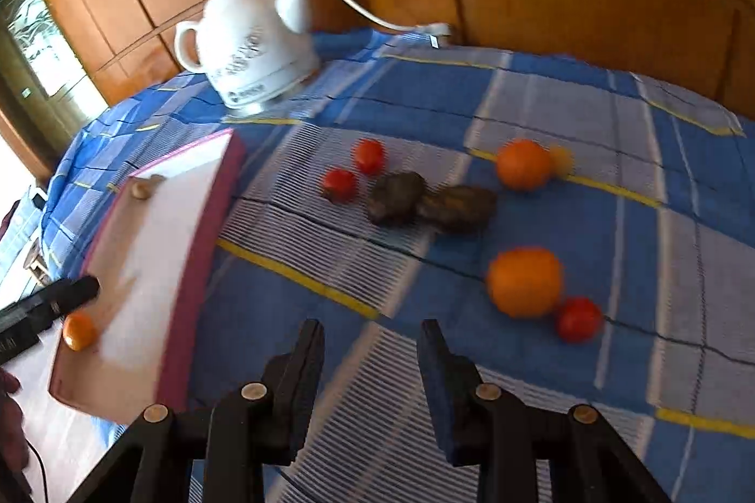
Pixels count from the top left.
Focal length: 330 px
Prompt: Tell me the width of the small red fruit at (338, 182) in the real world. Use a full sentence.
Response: The small red fruit at (338, 182) is approximately 27 mm in width.

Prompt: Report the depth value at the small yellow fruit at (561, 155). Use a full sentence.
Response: The distance between the camera and the small yellow fruit at (561, 155) comes out to 212 mm.

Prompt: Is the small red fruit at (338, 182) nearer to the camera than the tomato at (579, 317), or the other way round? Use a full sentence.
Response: Looking at the tomato at (579, 317) and the small red fruit at (338, 182), what sits nearer the lens is the tomato.

